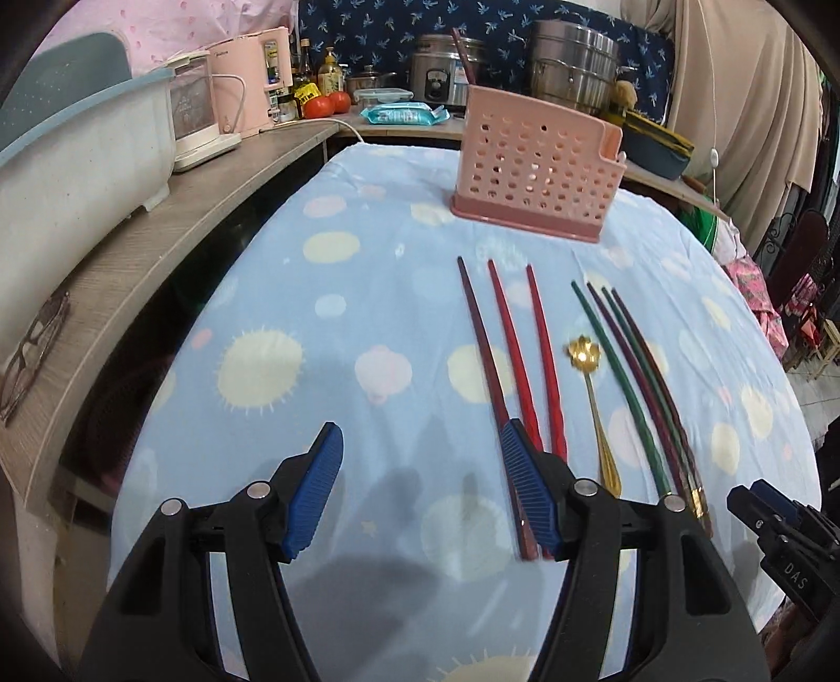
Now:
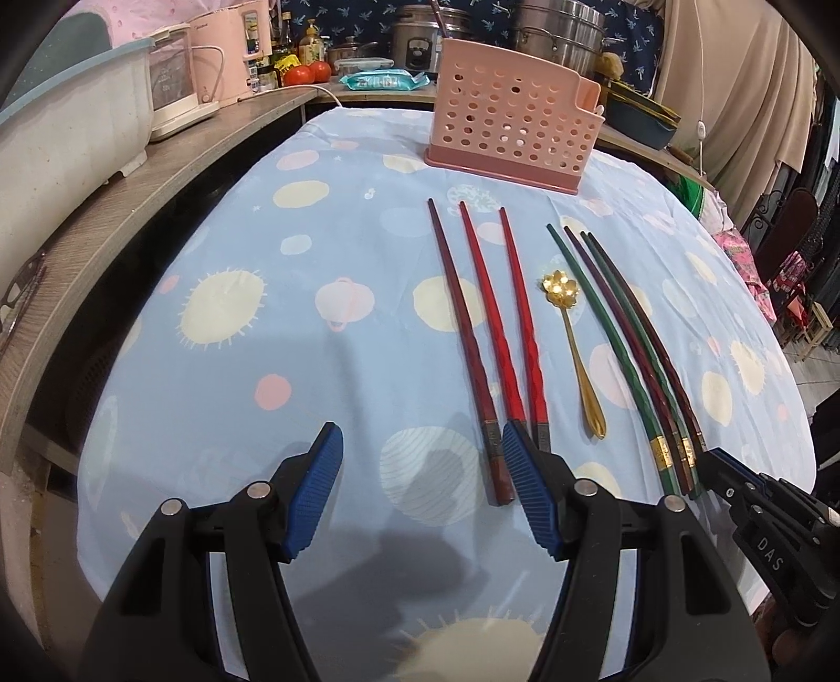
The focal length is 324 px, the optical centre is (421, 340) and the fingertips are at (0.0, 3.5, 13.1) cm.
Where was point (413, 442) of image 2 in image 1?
[450, 509]
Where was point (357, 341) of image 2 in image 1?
[397, 414]
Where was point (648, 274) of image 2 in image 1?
[665, 327]
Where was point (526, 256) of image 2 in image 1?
[553, 319]
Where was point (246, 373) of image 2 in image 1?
[286, 439]
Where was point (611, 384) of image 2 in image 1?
[628, 446]
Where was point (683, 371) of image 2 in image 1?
[694, 426]
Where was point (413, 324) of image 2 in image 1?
[448, 396]
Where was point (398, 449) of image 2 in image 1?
[436, 516]
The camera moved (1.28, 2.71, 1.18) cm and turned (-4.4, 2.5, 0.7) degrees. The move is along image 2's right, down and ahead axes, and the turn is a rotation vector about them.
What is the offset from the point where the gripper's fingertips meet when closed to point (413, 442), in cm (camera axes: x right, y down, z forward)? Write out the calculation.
In image 1: (450, 509)
Lens distortion: too large to triangulate
Depth ≈ 14.2 cm
Right of the camera = (x - centre x) × depth / focal length = (413 - 421) × 14.2 / 324 = -0.4 cm
Down from the camera = (y - centre y) × depth / focal length = (442 - 340) × 14.2 / 324 = 4.5 cm
Offset = (right, down, depth) - fingertips = (-0.4, 4.5, 14.2) - (0.0, 3.5, 13.1) = (-0.4, 1.0, 1.1) cm
Is that point where the fingertips would close? maybe
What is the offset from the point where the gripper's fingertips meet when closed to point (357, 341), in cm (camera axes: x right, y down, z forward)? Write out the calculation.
In image 1: (397, 414)
Lens distortion: small
With the camera's turn undone = (397, 414) rotated by (4.4, -2.5, -0.7) degrees = (384, 389)
Parallax in y = 389 - 341 = 48 px
Pixels from centre = 389 - 340 = 49 px
Depth = (focal length × move down - pixels from centre × move ahead) / parallax = (324 × 2.71 - 49 × 1.18) / 48 = (878.04 - 57.82) / 48 = 820.22 / 48 = 17.1 cm
Right of the camera = (x - centre x) × depth / focal length = (357 - 421) × 17.1 / 324 = -3.4 cm
Down from the camera = (y - centre y) × depth / focal length = (341 - 340) × 17.1 / 324 = 0.1 cm
Offset = (right, down, depth) - fingertips = (-3.4, 0.1, 17.1) - (0.0, 3.5, 13.1) = (-3.4, -3.4, 4.0) cm
Is that point where the fingertips would close? no
